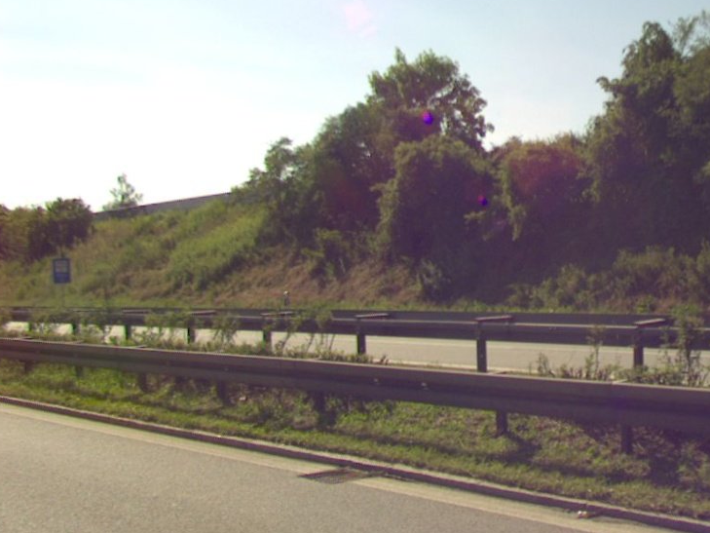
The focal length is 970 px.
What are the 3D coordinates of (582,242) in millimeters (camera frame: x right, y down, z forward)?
(7661, -805, 31964)

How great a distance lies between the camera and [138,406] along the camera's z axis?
493 inches

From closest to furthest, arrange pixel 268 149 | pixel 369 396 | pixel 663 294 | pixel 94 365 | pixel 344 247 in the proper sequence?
pixel 369 396 < pixel 94 365 < pixel 663 294 < pixel 344 247 < pixel 268 149

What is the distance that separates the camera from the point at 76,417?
1288 cm

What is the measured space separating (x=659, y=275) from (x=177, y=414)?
18715 mm

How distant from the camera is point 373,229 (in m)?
43.6

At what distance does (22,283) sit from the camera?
2922 inches

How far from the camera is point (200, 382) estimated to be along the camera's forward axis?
37.7ft

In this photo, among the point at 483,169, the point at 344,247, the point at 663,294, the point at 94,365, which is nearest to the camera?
the point at 94,365

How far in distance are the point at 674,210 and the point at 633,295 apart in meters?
3.27

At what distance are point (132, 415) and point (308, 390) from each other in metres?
3.02

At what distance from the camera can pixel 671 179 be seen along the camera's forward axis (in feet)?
92.2

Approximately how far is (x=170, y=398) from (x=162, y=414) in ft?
3.27

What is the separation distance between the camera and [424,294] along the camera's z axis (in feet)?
113

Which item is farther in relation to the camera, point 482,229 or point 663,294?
point 482,229

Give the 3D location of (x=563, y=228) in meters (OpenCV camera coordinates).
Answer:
(7.19, -1.30, 32.89)

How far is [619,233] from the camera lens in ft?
100

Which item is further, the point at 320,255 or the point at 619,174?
the point at 320,255

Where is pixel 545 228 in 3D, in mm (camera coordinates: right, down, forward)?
(6524, -1282, 32731)

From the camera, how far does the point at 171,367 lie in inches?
475

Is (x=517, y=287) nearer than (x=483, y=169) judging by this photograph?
Yes

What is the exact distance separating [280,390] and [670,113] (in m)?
21.8

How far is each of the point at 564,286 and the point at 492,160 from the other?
44.3 ft
